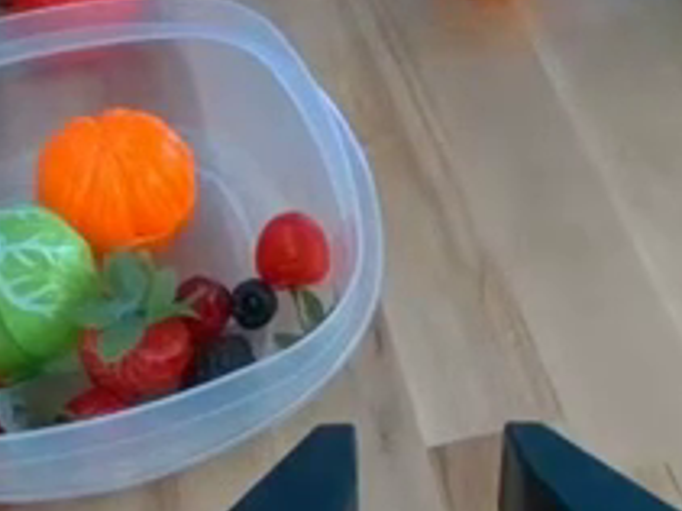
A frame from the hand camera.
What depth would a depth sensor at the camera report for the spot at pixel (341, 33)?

Approximately 43.6 centimetres

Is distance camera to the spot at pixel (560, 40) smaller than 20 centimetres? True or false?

False

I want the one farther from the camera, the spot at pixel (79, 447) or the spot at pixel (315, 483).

The spot at pixel (79, 447)

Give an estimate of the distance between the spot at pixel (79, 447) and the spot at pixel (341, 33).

Approximately 22.6 centimetres

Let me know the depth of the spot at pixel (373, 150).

Approximately 39.4 centimetres

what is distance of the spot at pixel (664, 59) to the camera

Approximately 42.6 centimetres

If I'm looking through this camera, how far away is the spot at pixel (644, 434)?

Approximately 31.9 centimetres

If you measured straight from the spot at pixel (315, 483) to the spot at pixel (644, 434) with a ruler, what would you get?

Approximately 25.1 centimetres

